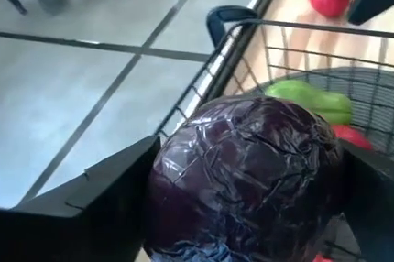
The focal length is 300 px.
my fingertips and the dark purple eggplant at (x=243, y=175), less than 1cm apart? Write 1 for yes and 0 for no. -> 0
